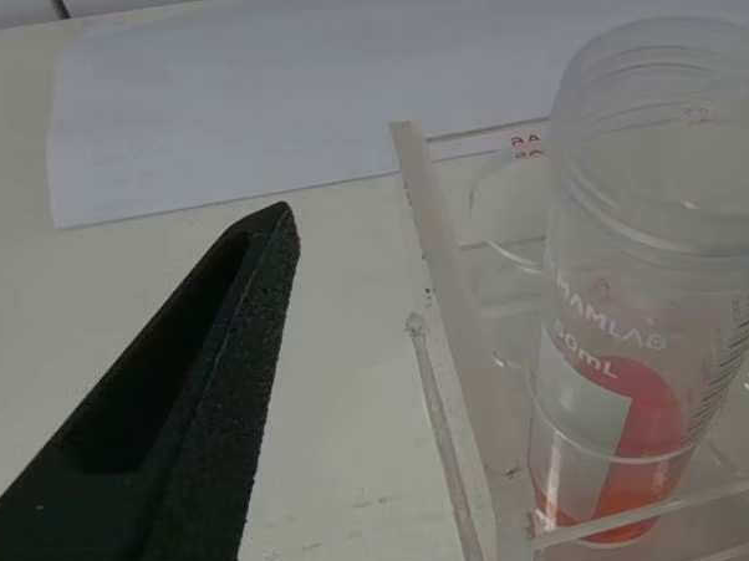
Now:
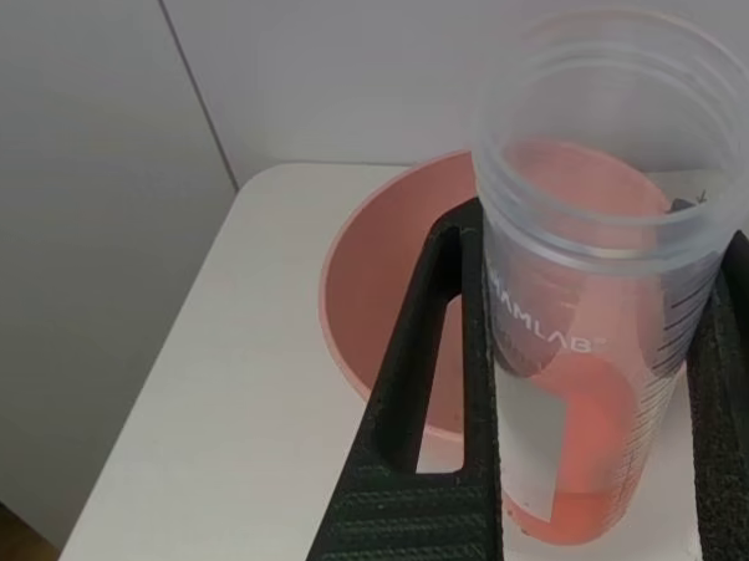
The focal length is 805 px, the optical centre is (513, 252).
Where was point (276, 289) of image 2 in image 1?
out of view
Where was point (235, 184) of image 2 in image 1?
out of view
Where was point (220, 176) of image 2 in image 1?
out of view
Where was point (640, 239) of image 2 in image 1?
moved
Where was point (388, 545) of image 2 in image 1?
on the gripper
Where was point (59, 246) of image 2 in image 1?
out of view
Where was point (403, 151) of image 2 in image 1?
out of view
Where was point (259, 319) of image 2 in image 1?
out of view
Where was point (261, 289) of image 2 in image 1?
out of view
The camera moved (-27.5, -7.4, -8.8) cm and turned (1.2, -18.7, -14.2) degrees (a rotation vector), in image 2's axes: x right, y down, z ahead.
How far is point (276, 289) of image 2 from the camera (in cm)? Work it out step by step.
Same point in image 1: out of view, so can't triangulate
Depth by eye ≈ 41.2 cm
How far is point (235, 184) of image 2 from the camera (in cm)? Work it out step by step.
Same point in image 1: out of view, so can't triangulate
Depth by eye ≈ 48.9 cm
